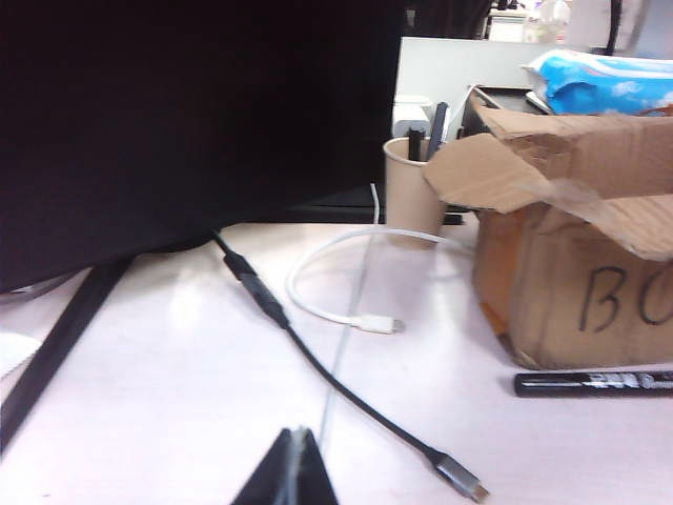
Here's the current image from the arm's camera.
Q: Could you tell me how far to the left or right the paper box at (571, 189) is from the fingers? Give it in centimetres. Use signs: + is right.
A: 12.6
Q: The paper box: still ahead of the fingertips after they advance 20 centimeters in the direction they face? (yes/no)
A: no
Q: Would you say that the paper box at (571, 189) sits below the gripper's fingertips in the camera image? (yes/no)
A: no
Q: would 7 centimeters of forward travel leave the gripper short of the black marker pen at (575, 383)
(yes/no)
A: yes
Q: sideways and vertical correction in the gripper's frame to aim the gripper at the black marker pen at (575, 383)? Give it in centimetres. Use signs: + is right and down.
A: 15.2, 13.8
